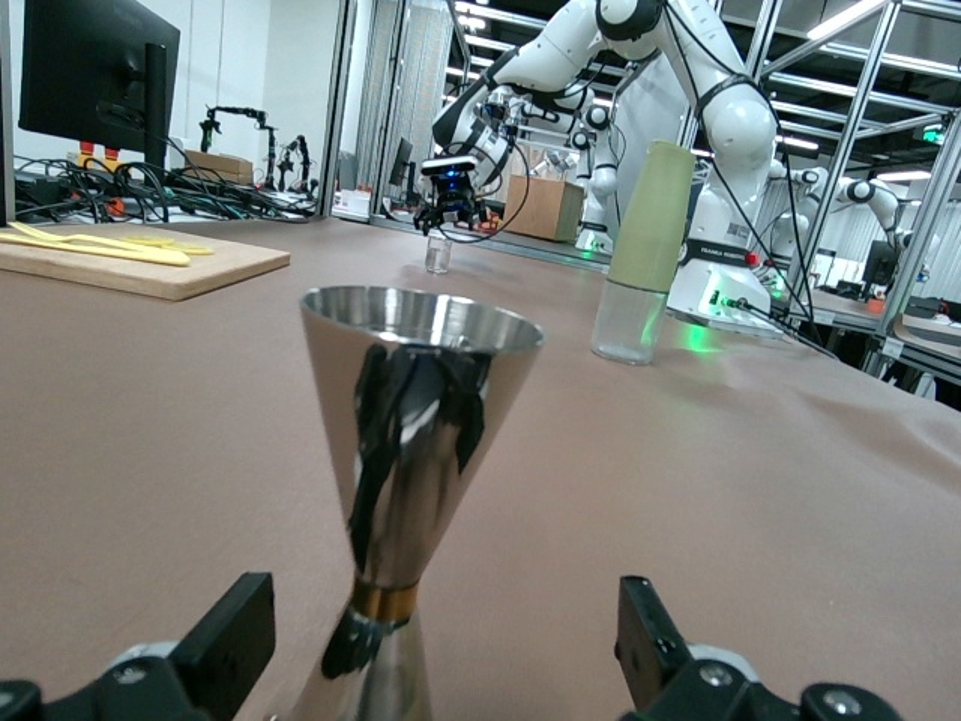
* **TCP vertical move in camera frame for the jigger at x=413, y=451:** Up.
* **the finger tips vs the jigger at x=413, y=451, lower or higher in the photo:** Lower.
